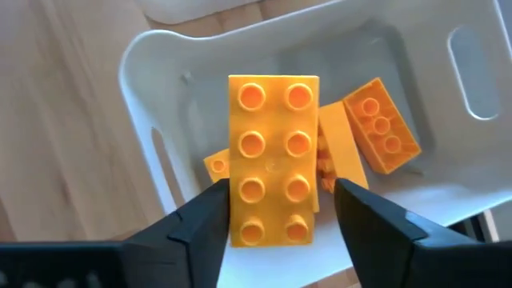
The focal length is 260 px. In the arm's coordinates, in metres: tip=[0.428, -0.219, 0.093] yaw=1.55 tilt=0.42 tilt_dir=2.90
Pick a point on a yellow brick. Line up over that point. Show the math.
Yellow brick: pixel (272, 156)
Spot straight below the gripper: (285, 188)
Error right in the picture ≈ -0.008 m
Error up in the picture ≈ 0.014 m
Picture right, in the arm's axes = (cos(yaw), sin(yaw)) = (cos(1.55), sin(1.55)) = (0.021, 1.000)
Picture up, in the arm's axes = (-sin(yaw), cos(yaw)) = (-1.000, 0.021)
Move = error right × picture right + error up × picture up = -0.008 × (0.021, 1.000) + 0.014 × (-1.000, 0.021) = (-0.014, -0.008) m
Goal = tip + move = (0.428, -0.219) + (-0.014, -0.008) = (0.414, -0.227) m
Length of the move = √((-0.014)² + (-0.008)²) = 0.016 m
Already lined up (within 0.02 m)? 0.016 < 0.02, so yes
